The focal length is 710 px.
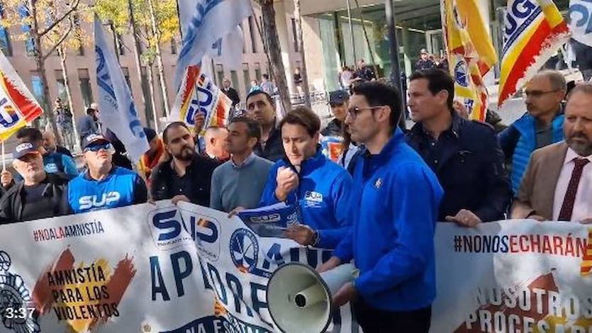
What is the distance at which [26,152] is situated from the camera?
5.93 m

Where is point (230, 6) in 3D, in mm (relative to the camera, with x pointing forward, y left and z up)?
(6215, 574, 1393)

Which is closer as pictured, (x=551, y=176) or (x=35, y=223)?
(x=551, y=176)

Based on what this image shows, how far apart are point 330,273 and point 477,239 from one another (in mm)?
809

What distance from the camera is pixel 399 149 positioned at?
3.22 m

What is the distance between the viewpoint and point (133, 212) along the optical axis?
16.2ft

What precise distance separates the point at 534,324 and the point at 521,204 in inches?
23.4

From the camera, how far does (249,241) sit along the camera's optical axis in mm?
4363

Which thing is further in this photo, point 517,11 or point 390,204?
point 517,11

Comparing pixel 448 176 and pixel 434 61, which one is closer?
pixel 448 176

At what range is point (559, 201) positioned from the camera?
3393mm

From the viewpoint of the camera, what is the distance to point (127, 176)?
5355 millimetres

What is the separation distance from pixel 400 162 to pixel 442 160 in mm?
796

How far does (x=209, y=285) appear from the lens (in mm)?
4664

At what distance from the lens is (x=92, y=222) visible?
16.8 feet

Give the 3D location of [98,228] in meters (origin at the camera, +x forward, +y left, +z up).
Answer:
(5.10, 1.41, -0.44)

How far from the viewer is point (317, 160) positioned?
4086 mm

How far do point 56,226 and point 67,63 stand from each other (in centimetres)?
3681

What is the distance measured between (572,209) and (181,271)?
259cm

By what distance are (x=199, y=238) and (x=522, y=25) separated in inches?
124

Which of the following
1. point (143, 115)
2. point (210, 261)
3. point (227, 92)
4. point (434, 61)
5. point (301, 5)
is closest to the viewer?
point (210, 261)

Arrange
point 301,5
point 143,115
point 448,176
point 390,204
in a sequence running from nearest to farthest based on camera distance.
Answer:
point 390,204 < point 448,176 < point 301,5 < point 143,115

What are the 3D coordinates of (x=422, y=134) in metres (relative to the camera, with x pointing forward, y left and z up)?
(4.01, -0.71, 0.18)
